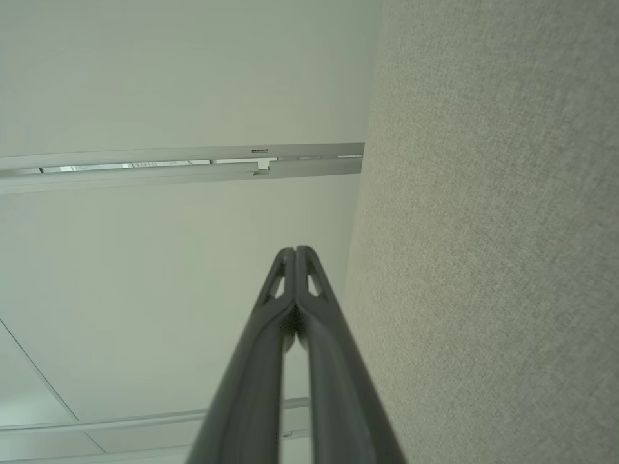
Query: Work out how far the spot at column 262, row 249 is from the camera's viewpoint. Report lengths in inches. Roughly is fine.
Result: 30 inches
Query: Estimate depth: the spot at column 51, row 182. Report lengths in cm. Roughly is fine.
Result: 59 centimetres
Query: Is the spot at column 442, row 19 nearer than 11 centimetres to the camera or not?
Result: no
